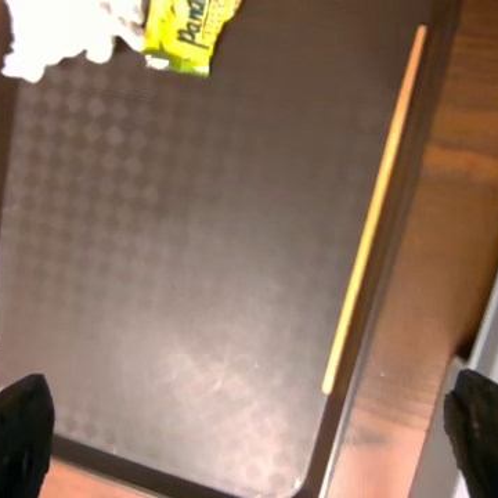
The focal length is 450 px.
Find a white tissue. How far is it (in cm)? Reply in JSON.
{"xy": [62, 28], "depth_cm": 29.0}
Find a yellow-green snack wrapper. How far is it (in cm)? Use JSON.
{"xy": [173, 39], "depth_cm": 29.0}
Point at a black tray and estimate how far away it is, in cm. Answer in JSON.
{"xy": [177, 188], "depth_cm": 31.6}
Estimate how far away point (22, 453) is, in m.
0.083
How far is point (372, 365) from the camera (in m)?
0.306
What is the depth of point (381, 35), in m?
0.277
